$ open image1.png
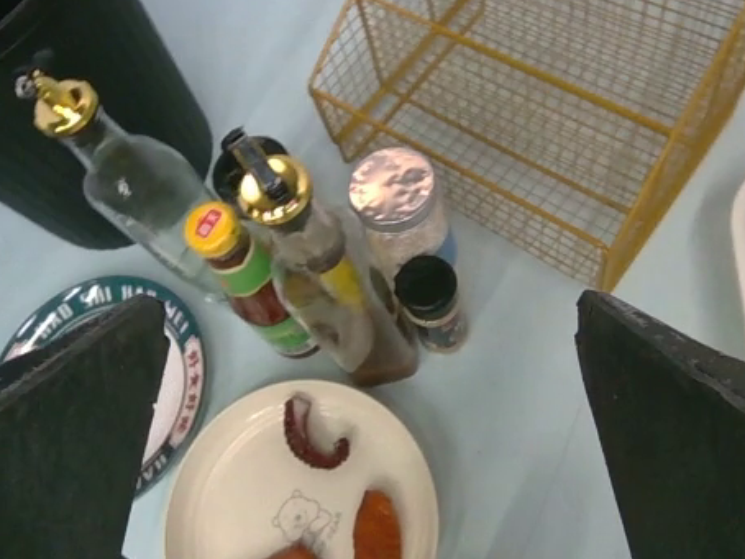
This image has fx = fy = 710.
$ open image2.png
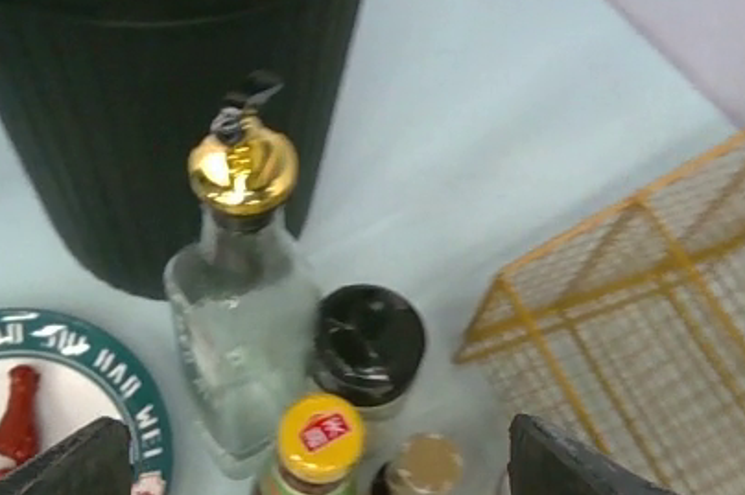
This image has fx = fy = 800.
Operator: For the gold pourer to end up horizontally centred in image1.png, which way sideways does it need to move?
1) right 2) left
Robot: 1
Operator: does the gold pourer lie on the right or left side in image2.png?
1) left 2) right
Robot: 1
